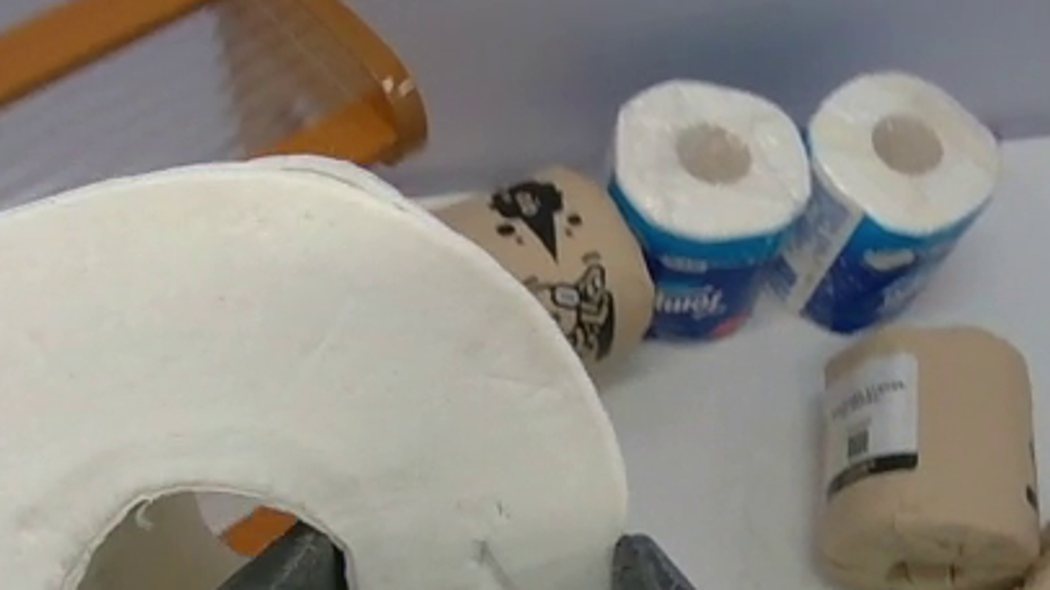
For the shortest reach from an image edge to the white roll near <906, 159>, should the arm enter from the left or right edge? right
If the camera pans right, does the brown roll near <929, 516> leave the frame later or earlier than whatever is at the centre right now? later
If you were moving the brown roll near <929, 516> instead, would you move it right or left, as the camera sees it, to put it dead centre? left
